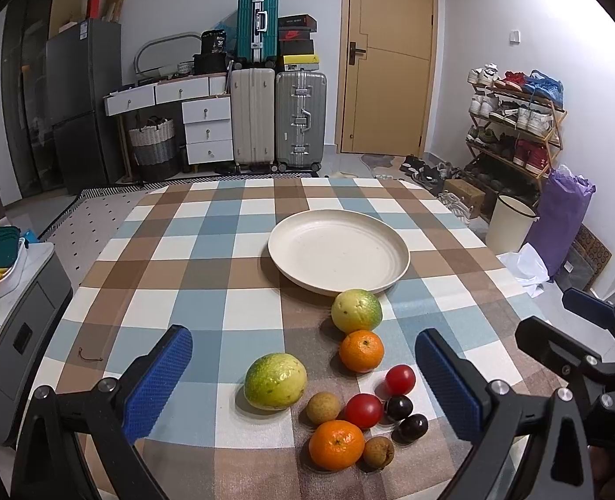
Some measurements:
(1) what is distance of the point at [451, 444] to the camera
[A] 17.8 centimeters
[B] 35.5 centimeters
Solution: A
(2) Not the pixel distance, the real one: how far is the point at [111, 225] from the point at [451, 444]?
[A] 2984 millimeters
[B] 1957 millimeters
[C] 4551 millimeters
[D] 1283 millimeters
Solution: B
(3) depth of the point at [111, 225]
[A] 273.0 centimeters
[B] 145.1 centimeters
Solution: B
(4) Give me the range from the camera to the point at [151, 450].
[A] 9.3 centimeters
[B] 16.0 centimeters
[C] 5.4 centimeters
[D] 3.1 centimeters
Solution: B
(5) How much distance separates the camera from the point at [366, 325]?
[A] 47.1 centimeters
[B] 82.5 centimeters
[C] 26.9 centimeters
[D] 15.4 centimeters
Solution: C
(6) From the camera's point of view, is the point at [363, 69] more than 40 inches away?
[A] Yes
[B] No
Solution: A
